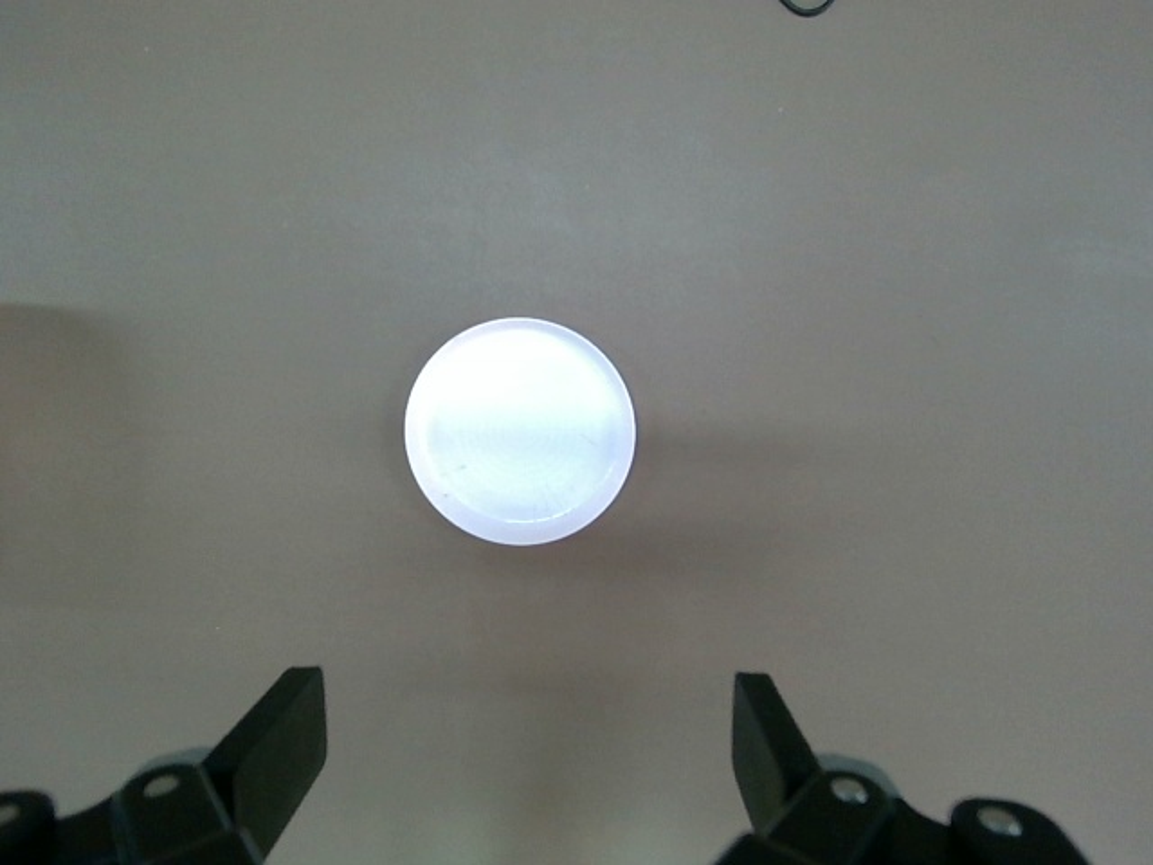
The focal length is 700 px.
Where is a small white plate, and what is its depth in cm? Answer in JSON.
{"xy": [517, 418], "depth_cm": 56.4}
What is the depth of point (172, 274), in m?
0.553
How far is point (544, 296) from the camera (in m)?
0.555
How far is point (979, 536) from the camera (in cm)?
58.5
